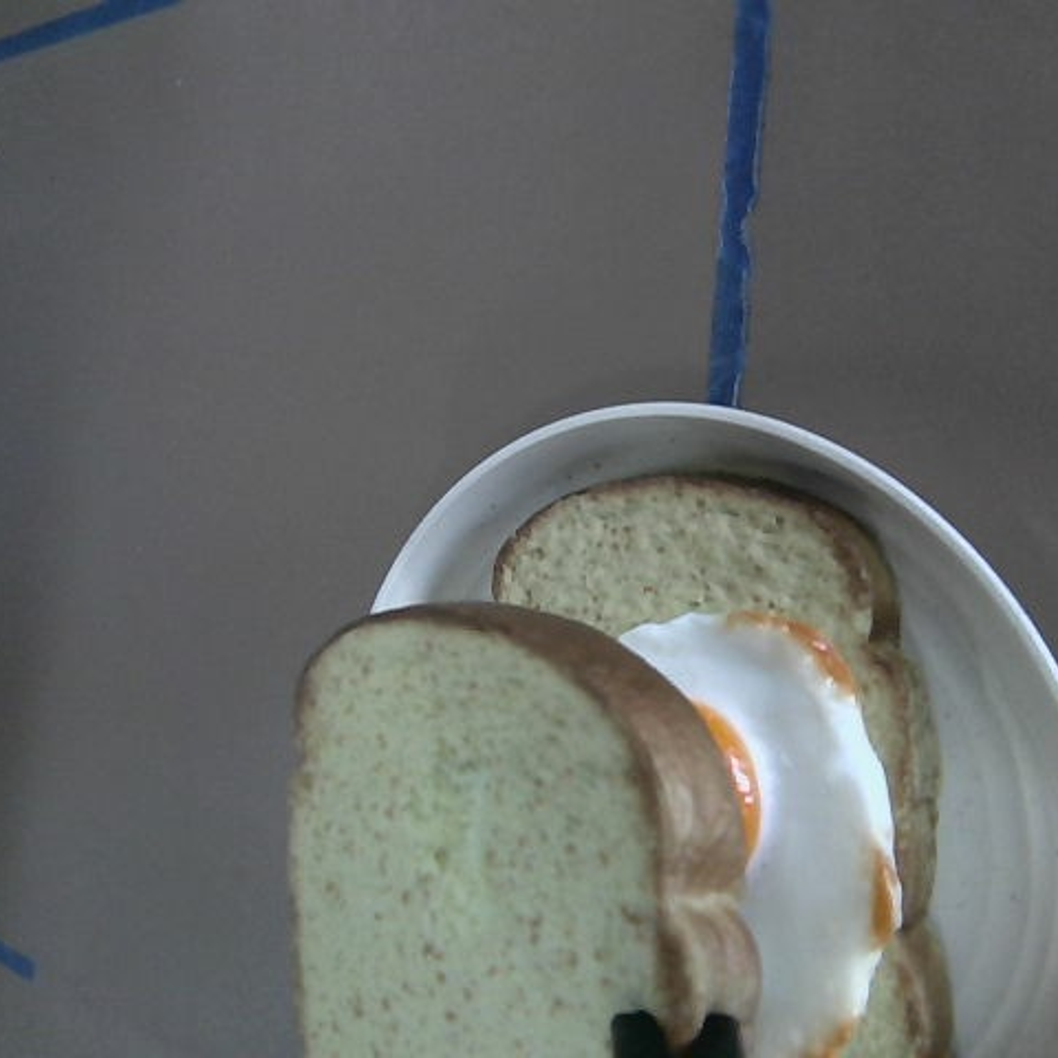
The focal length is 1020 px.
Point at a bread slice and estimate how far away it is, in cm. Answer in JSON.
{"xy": [521, 854], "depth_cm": 15.0}
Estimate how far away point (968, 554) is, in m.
0.20
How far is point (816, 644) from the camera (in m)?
0.21
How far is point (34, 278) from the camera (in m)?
0.44
